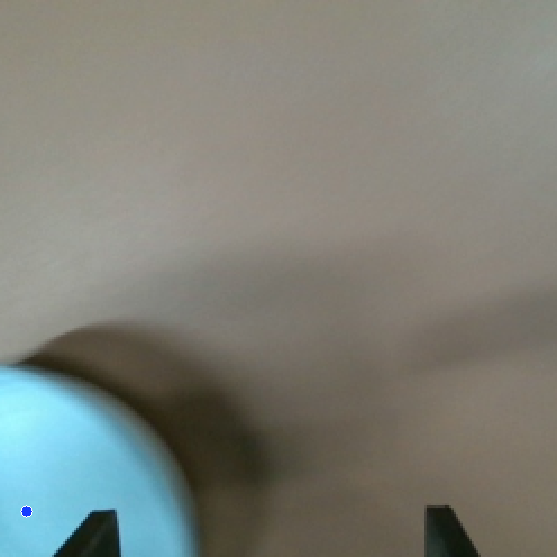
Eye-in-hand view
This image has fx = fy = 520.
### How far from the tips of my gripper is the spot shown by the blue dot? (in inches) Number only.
9.6

